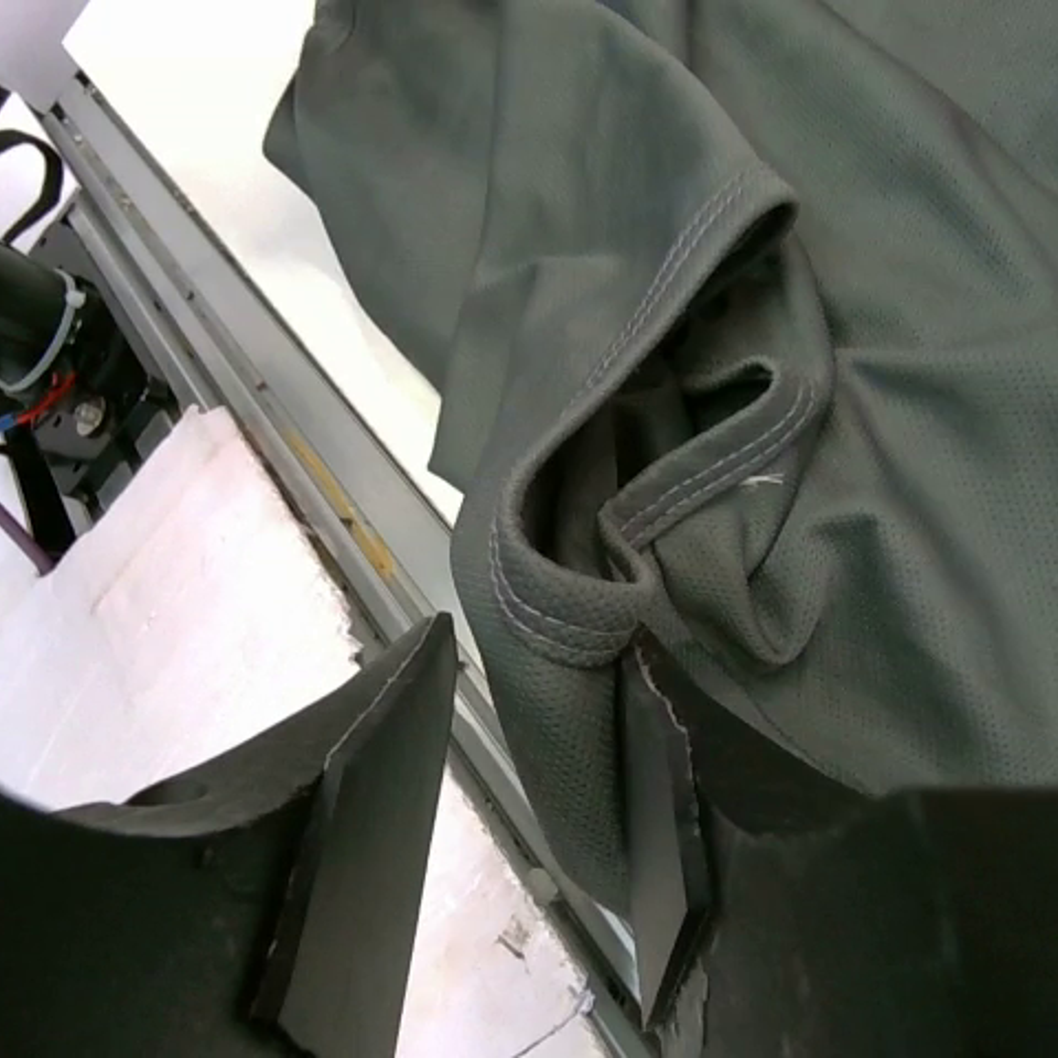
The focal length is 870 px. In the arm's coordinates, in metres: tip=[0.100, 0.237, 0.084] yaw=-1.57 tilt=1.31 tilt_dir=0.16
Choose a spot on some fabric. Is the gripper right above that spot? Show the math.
Fabric: pixel (761, 287)
Where the gripper would land: (532, 637)
Offset right in the image ≈ 0.039 m
Offset up in the image ≈ 0.074 m
Image right, in the arm's axes = (cos(yaw), sin(yaw)) = (cos(-1.57), sin(-1.57)) = (0.001, -1.000)
Image up, in the arm's axes = (-sin(yaw), cos(yaw)) = (1.000, 0.001)
Move = offset right × image right + offset up × image up = 0.039 × (0.001, -1.000) + 0.074 × (1.000, 0.001) = (0.074, -0.039) m
Target = tip + move = (0.100, 0.237) + (0.074, -0.039) = (0.174, 0.198) m
Length of the move = √(0.074² + (-0.039)²) = 0.084 m
Lined up (within 0.02 m)? 0.084 ≥ 0.02, so no
